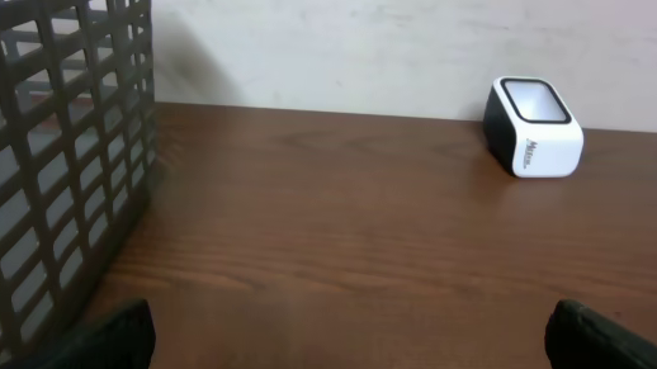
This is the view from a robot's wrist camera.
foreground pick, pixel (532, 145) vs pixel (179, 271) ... pixel (179, 271)
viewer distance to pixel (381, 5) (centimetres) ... 53.8
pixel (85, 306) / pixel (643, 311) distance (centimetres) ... 42.7
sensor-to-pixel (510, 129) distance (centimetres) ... 47.4
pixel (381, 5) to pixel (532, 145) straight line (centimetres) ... 26.4
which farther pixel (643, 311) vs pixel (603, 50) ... pixel (603, 50)
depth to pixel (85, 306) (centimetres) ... 30.0
